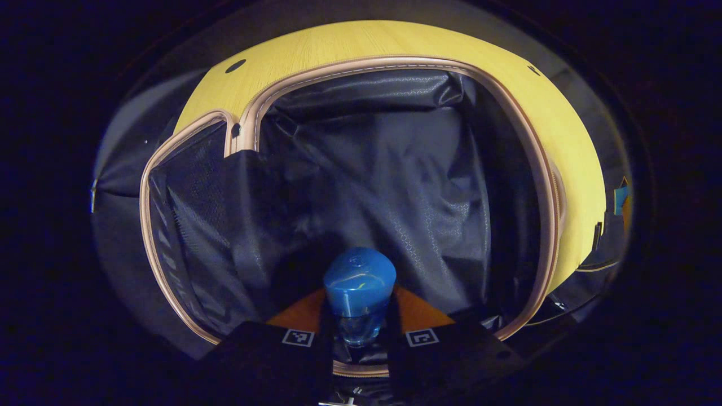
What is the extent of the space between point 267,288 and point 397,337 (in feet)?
0.318

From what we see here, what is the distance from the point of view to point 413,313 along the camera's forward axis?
0.289 ft

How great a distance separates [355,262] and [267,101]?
0.499 feet

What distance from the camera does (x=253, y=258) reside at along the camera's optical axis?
10.7 centimetres

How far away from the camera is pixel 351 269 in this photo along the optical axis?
96mm

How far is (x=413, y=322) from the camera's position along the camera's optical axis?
0.258ft

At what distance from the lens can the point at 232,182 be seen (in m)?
0.108

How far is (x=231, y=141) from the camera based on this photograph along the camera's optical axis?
10.9 centimetres

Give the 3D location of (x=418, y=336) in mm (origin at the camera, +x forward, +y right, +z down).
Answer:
(63, 26, 71)

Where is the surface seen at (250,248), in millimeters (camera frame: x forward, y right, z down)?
(107, -81, 33)

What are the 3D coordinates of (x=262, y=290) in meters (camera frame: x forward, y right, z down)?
(0.105, -0.075, 0.070)

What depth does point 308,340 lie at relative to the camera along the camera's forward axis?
5.9 centimetres

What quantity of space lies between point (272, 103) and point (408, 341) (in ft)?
0.665

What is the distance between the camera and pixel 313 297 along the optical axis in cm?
10.9

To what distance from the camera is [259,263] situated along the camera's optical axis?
0.108m

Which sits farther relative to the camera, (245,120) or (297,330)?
(245,120)

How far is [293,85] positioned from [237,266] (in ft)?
0.527

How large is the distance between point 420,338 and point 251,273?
0.388ft

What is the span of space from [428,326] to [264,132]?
7.67 inches

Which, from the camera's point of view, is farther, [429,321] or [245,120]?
[245,120]
